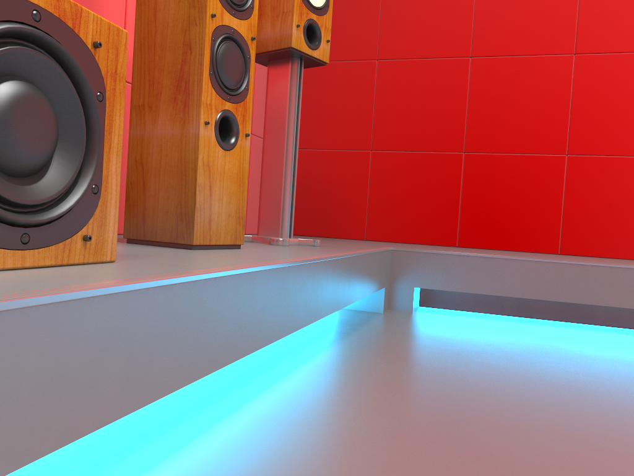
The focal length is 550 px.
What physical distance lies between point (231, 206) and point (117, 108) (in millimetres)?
581

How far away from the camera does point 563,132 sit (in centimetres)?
275

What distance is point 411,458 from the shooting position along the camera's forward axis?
2.61 feet

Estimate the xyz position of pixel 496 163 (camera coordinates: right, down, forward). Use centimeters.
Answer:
(93, -39, 285)

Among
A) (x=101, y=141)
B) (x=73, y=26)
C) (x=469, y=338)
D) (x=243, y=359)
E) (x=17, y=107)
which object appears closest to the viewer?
(x=17, y=107)

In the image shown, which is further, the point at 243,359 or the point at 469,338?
the point at 469,338

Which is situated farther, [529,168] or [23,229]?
[529,168]

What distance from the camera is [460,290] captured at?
213 centimetres

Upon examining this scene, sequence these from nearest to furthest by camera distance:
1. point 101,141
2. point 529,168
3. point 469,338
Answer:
point 101,141 < point 469,338 < point 529,168

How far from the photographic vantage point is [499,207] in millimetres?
2845

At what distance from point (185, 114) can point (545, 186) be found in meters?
2.09

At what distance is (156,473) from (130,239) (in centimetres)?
79

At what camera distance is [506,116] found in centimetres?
283

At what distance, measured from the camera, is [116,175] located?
85 cm

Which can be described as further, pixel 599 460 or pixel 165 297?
pixel 599 460

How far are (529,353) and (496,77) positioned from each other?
176cm

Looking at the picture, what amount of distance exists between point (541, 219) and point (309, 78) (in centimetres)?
148

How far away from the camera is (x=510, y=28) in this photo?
2.82 metres

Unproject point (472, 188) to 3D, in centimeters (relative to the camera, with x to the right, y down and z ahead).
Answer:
(82, -26, 288)

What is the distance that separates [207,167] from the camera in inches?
51.5

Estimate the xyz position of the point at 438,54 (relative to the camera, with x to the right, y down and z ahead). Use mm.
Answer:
(647, -978, 2934)

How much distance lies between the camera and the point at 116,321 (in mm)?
595

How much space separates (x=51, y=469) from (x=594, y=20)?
296 centimetres
